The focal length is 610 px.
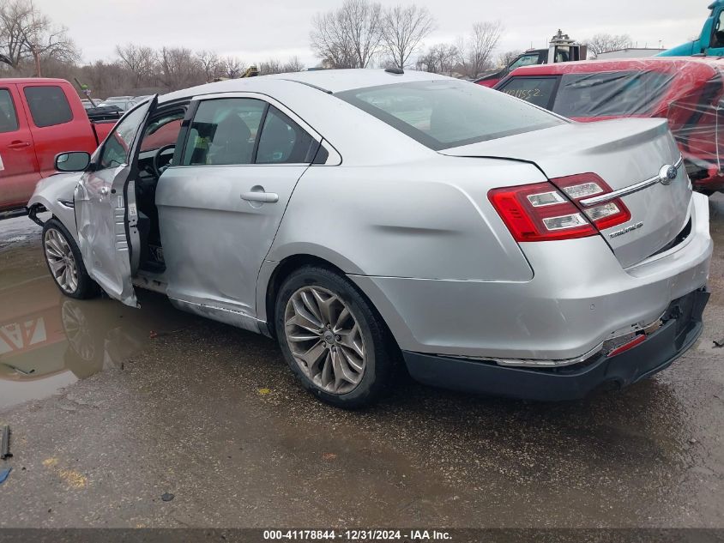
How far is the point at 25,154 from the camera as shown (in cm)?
694

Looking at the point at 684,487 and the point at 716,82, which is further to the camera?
the point at 716,82

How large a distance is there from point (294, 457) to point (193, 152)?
1958 millimetres

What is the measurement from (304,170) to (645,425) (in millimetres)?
1997

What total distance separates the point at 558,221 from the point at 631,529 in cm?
114

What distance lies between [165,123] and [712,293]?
13.5 feet

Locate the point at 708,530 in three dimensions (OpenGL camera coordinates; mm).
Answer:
(1218, -912, -2145)

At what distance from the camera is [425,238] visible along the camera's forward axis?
8.02 feet

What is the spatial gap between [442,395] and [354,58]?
64.3m

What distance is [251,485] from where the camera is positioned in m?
2.56

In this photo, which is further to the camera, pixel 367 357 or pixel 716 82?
pixel 716 82

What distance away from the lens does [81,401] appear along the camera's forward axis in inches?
133

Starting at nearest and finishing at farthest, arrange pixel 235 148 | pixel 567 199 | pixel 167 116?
pixel 567 199
pixel 235 148
pixel 167 116

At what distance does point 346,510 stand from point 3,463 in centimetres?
167

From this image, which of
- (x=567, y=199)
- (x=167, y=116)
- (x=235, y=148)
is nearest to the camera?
(x=567, y=199)

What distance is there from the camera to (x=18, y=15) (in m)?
65.5

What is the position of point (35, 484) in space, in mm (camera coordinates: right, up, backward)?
(-1424, -928, -2657)

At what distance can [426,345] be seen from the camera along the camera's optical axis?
258cm

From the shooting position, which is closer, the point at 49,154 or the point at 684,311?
the point at 684,311

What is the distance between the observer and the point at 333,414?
10.1 ft

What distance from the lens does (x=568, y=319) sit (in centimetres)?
221

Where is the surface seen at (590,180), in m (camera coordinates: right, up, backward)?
(0.87, 0.35, -2.33)

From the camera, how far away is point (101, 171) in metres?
4.20
